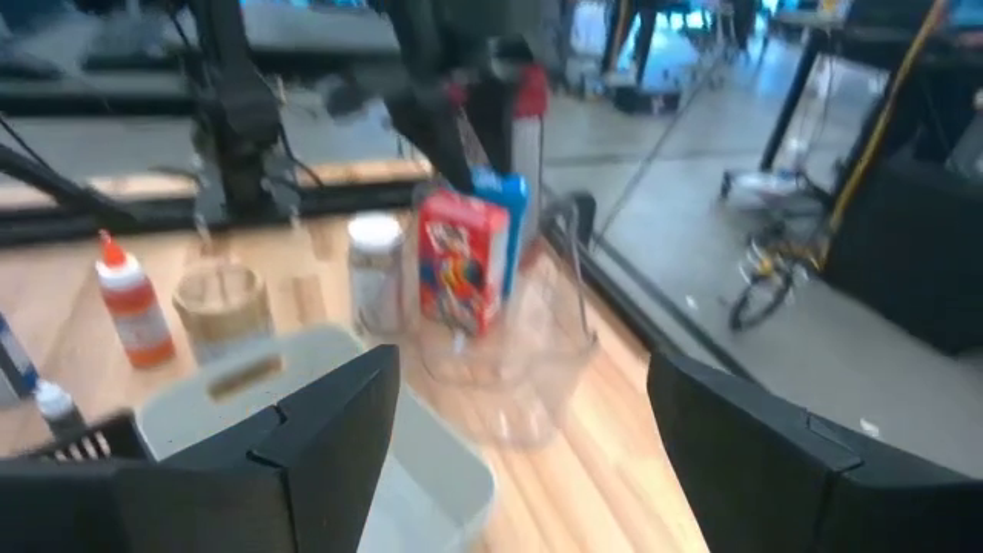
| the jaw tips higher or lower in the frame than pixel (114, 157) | Lower. |
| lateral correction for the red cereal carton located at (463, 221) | Left. |
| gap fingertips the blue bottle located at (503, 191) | 375 millimeters. |
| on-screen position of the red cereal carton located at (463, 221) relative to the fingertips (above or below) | Above. |
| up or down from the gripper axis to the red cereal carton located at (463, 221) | Down. |
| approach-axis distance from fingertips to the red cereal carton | 332 millimeters. |
